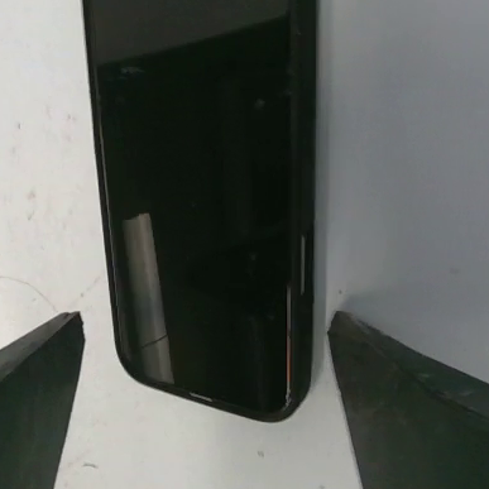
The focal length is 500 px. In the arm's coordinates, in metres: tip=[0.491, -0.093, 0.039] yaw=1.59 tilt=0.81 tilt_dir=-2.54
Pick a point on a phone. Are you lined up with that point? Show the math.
Phone: pixel (202, 57)
Where the gripper would land, going straight down: (228, 307)
Offset right in the image ≈ -0.007 m
Offset up in the image ≈ 0.076 m
Image right, in the arm's axes = (cos(yaw), sin(yaw)) = (cos(1.59), sin(1.59)) = (-0.019, 1.000)
Image up, in the arm's axes = (-sin(yaw), cos(yaw)) = (-1.000, -0.019)
Move = offset right × image right + offset up × image up = -0.007 × (-0.019, 1.000) + 0.076 × (-1.000, -0.019) = (-0.076, -0.008) m
Target = tip + move = (0.491, -0.093) + (-0.076, -0.008) = (0.415, -0.101) m
Length of the move = √((-0.076)² + (-0.008)²) = 0.076 m
Lined up (within 0.02 m)? 0.076 ≥ 0.02, so no
